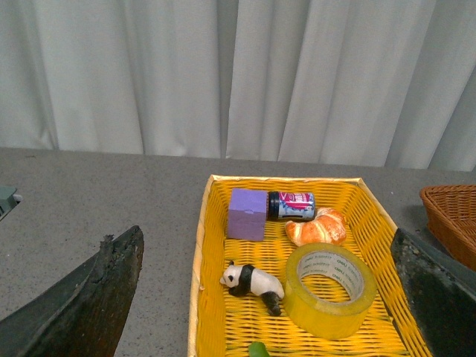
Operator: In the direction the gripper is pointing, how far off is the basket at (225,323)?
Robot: About 14.5 cm.
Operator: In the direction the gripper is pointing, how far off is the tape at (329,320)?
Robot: About 12.9 cm.
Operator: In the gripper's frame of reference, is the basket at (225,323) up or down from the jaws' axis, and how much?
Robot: Shift 25.7 cm down.
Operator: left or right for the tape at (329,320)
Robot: The answer is right.
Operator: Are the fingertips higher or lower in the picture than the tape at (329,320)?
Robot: The fingertips are higher in the picture.
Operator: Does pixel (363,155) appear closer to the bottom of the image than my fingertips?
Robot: No.
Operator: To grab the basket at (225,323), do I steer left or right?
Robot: For the basket at (225,323), it's left.
